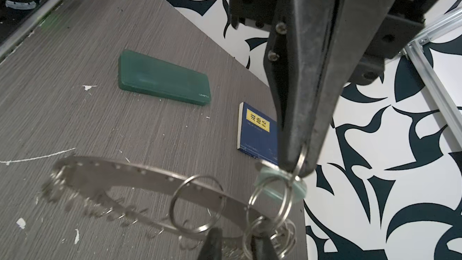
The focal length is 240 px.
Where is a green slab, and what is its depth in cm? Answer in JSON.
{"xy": [148, 75], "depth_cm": 44.8}
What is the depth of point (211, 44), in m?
0.675
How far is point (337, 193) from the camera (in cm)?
66.3
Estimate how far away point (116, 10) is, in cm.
49.0
